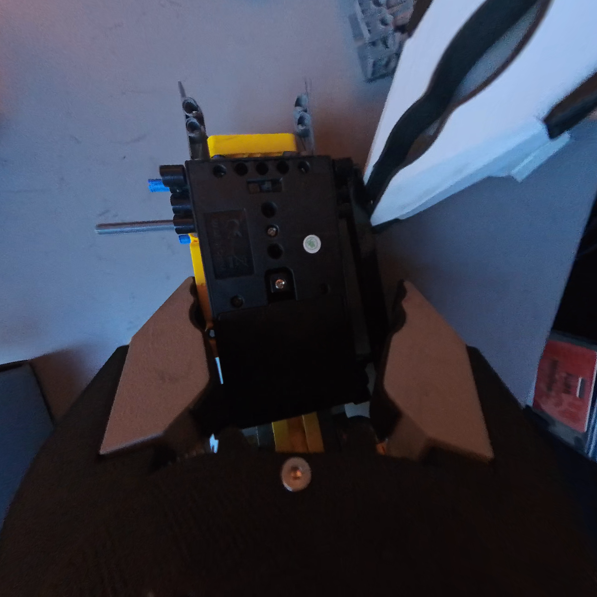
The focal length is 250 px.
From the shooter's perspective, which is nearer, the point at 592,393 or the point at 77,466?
the point at 77,466

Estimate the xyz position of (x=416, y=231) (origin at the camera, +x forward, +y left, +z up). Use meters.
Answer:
(0.150, -0.070, 0.040)

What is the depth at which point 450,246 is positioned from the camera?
149 millimetres

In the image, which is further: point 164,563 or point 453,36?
point 453,36

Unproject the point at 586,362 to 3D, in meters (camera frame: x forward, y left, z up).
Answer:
(0.179, -0.205, -0.046)

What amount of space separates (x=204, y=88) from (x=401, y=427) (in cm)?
20.4

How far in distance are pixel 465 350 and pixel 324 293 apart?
0.05m

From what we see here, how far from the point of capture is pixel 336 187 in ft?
0.39

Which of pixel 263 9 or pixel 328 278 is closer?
pixel 328 278

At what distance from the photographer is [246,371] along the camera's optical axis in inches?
4.09

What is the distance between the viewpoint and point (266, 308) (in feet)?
0.34

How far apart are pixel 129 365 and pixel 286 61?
183mm

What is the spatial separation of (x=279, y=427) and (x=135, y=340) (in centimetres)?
6.9

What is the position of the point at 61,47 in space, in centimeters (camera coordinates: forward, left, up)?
(16.1, 15.2, 16.0)

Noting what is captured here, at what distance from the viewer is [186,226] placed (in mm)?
110

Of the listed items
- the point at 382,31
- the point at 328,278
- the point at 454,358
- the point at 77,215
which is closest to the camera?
the point at 454,358

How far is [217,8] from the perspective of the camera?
0.15m

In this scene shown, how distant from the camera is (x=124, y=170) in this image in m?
0.16

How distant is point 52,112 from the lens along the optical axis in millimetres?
165

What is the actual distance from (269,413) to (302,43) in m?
0.20

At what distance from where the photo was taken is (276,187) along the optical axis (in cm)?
10.5

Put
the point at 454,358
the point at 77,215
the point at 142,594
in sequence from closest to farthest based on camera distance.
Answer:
the point at 142,594 < the point at 454,358 < the point at 77,215

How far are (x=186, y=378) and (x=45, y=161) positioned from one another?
0.20m
